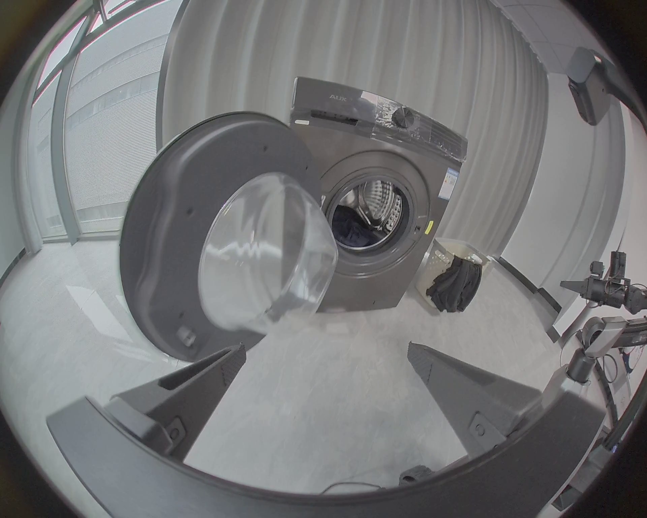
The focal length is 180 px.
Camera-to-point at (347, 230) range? About 0.801 m from the camera.
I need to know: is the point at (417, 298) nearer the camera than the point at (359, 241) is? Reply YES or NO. NO
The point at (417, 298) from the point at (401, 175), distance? Close to 0.781 m.
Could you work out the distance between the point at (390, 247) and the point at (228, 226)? About 0.578 m, straight-line.
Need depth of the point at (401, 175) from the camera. Around 0.484 m.
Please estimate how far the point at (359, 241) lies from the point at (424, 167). approx 0.405 m
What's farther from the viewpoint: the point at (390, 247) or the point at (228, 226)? It would be the point at (390, 247).
